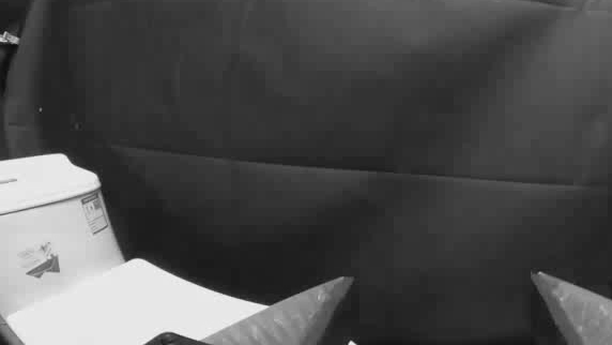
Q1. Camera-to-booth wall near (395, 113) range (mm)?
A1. 599 millimeters, roughly.

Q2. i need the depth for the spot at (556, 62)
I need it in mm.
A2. 494 millimeters from the camera.

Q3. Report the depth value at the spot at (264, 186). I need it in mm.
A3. It's roughly 691 millimeters from the lens.

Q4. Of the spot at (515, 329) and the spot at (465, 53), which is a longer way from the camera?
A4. My answer is the spot at (515, 329).

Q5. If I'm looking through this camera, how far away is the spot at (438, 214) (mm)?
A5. Maybe 616 millimeters.

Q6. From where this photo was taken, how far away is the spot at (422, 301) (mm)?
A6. Around 667 millimeters.

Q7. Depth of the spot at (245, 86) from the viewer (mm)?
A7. Maybe 665 millimeters.

